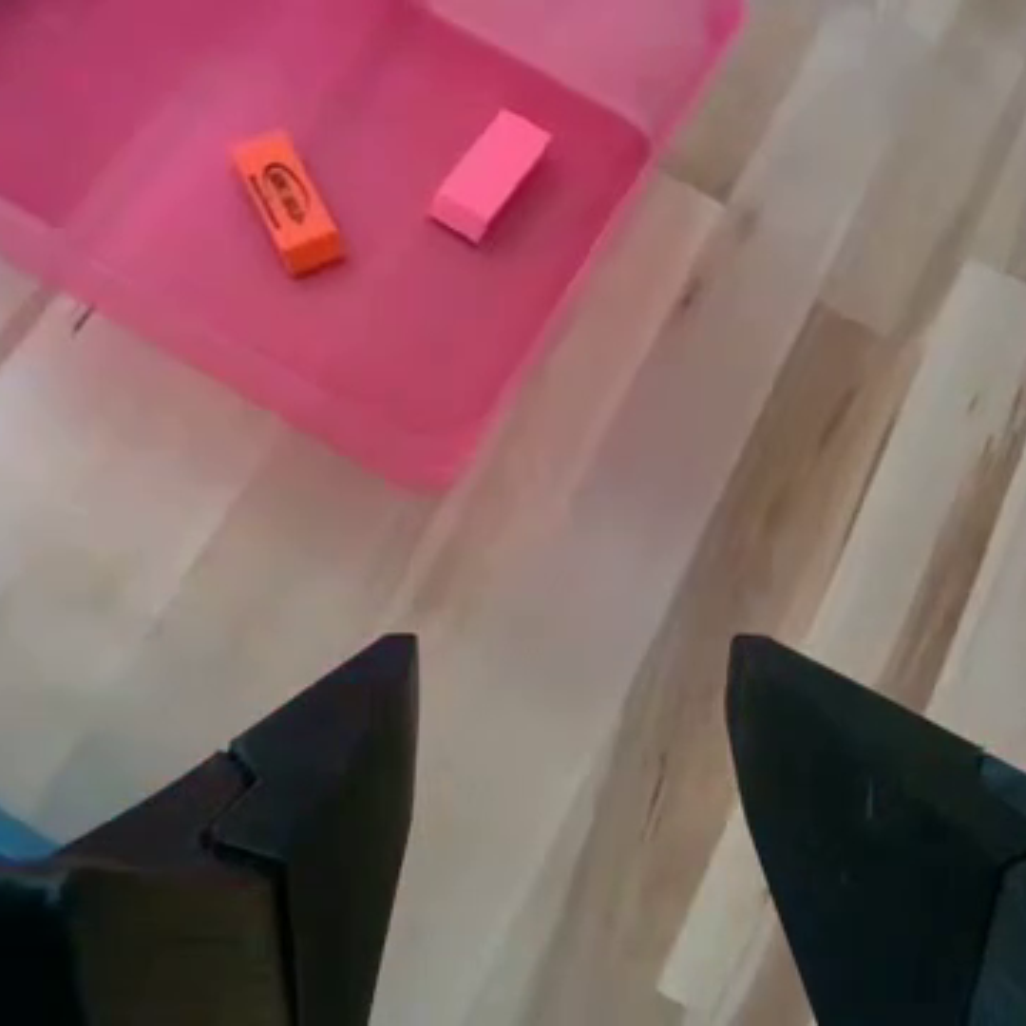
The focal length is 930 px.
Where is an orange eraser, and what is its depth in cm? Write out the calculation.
Location: (286, 200)
Endpoints: (256, 139), (321, 269)
Size in the image = sqrt((321 - 256)^2 + (269 - 139)^2) = 145 px
True size ≈ 5.2 cm
Depth = focal length * true size / size in the image = 930 * 5.2 / 145 = 33.4 cm
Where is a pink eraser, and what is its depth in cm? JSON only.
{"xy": [491, 172], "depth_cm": 32.5}
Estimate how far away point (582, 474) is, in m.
0.306
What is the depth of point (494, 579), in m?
0.293
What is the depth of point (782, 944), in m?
0.270
